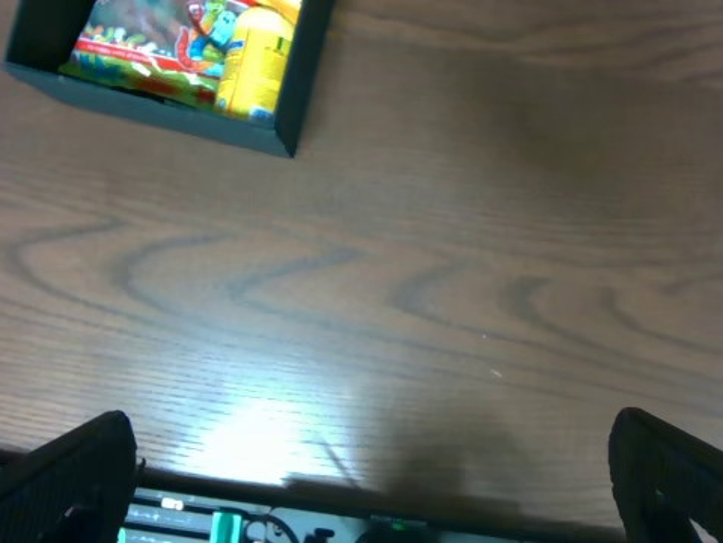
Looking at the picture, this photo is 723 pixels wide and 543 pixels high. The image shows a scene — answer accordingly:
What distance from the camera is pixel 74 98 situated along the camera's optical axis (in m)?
0.387

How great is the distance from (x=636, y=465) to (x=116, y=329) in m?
0.411

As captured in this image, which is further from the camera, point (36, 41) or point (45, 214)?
point (45, 214)

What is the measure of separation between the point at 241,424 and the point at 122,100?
269 millimetres

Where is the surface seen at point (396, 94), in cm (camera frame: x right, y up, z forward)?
(3.0, 15.0, 41.2)

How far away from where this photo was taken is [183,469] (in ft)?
1.334

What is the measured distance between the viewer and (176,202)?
1.349 ft

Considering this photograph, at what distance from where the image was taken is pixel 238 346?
40.9 cm

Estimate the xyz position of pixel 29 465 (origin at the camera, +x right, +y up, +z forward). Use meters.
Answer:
(-0.048, -0.028, 0.070)

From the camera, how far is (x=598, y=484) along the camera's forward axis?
0.406 meters

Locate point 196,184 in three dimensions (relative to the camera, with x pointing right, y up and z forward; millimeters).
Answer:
(-139, 73, 411)

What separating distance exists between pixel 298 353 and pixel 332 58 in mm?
251

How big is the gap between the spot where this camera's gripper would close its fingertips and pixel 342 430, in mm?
327

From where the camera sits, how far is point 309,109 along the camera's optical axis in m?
0.413

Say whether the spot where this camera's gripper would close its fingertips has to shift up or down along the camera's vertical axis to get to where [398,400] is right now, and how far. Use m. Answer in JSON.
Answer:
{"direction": "down", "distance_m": 0.073}

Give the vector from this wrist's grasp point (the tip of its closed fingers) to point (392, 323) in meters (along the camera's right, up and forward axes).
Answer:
(0.025, -0.009, 0.314)

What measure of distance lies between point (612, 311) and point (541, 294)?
0.062 metres

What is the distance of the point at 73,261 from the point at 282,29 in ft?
0.841

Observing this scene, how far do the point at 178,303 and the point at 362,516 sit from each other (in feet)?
0.748

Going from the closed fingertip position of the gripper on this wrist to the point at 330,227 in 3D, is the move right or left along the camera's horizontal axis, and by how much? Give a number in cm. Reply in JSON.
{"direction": "left", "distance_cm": 2.6}

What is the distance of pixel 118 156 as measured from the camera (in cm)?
41.2

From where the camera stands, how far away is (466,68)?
0.412 metres

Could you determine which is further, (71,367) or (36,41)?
(71,367)

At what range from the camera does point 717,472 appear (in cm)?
6.8
